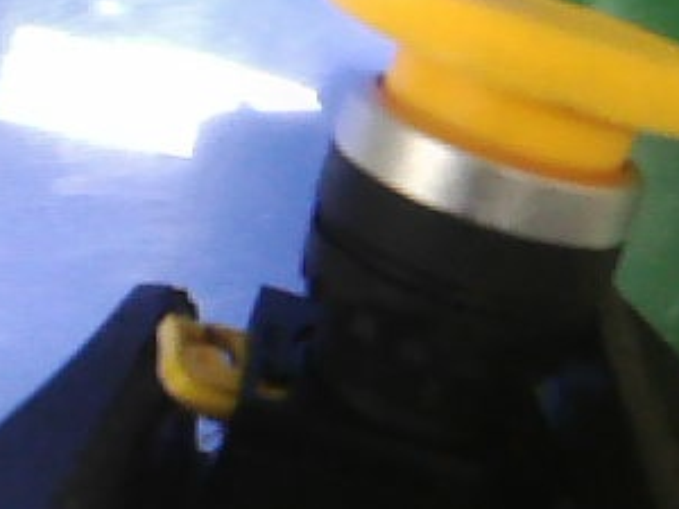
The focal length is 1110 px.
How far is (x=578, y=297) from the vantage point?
10.4 centimetres

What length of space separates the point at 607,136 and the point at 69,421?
53 mm

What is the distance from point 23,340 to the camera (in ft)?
0.738

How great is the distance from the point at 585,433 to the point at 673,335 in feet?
0.200

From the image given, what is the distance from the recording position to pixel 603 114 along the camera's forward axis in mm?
98

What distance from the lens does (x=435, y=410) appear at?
0.101m

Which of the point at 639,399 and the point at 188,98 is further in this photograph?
the point at 188,98

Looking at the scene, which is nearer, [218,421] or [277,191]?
[218,421]

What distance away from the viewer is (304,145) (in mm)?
223

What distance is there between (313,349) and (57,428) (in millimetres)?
25

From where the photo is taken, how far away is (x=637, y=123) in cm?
10.0

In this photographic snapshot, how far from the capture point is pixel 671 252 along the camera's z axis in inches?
6.22

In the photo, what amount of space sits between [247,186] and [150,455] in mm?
129

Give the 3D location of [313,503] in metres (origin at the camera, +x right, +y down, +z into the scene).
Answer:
(-0.002, 0.021, 0.100)

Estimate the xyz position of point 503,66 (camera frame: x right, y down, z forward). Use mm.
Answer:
(14, -16, 95)

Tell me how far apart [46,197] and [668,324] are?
0.125 m

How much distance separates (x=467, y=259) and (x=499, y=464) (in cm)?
2.0

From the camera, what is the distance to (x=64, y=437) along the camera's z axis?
0.089 metres

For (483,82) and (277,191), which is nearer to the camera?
(483,82)

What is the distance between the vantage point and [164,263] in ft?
0.739

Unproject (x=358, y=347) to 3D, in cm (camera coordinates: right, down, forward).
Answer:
(0.2, 0.8, 10.2)
